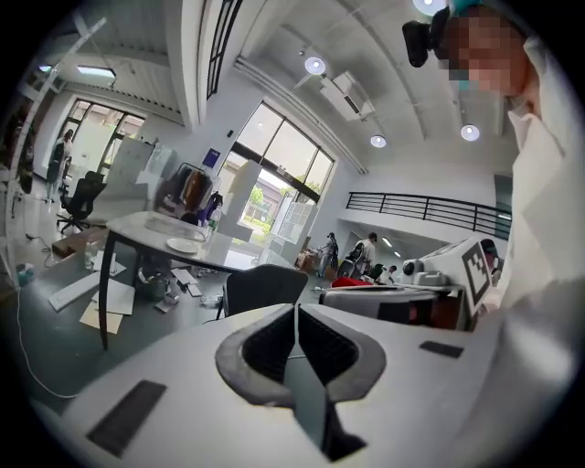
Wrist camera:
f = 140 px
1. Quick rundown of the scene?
It's a bright, high-ceilinged indoor workspace with tall windows, a railed upper level and people in the background. A table has a round plate on it, with chairs nearby and papers and other clutter on the floor. Someone in light clothing is close to the camera on the right, with their face pixelated.
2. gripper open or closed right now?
Looks closed, fingertips together.
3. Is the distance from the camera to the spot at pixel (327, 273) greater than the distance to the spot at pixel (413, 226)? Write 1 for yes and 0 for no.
1
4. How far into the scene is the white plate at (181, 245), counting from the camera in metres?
0.53 m
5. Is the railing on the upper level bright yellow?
No, it's black.
